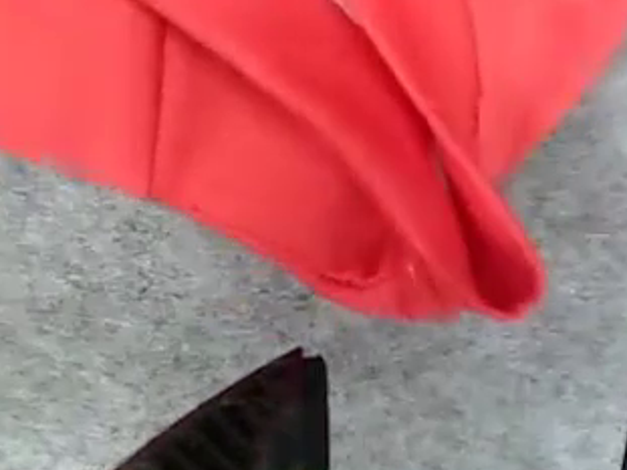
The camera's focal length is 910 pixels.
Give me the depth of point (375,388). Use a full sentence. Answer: From where the picture was taken, point (375,388) is about 187 mm away.
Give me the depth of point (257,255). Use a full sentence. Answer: From where the picture was taken, point (257,255) is about 173 mm away.
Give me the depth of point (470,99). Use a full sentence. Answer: From where the picture was taken, point (470,99) is about 143 mm away.
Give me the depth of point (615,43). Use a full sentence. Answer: From where the picture was taken, point (615,43) is about 139 mm away.
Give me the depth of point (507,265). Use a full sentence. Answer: From where the picture was taken, point (507,265) is about 150 mm away.
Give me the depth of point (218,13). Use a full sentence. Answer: From where the picture was taken, point (218,13) is about 142 mm away.
